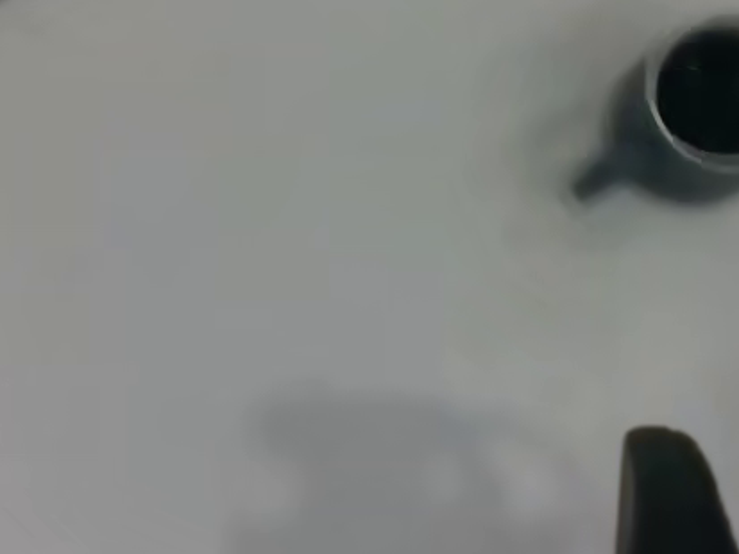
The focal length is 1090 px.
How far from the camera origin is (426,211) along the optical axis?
0.604 m

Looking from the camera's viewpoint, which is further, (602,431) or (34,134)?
(34,134)

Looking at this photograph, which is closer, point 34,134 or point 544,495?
point 544,495

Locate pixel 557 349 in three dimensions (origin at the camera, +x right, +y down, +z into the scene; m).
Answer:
(0.102, 0.039, 0.588)

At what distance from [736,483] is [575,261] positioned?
0.145m

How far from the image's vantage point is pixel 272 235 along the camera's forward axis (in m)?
0.610

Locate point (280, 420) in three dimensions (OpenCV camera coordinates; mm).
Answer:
(-48, 77, 596)

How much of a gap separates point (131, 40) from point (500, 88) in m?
0.209

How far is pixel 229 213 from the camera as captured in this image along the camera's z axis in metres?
0.613

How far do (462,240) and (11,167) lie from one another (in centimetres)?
25.3

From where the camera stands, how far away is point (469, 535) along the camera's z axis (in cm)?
58.0

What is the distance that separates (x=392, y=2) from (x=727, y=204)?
21.9 cm

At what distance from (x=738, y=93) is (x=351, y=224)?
216 millimetres

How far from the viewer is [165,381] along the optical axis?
604 mm

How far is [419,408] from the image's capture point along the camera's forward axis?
1.938 feet

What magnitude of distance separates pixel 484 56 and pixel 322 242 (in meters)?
0.139

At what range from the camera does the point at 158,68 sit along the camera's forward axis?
0.627 m

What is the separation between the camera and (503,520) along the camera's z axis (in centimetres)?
57.9

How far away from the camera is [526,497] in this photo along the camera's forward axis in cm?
58.0

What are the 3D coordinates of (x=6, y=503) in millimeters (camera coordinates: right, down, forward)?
(-190, 119, 603)
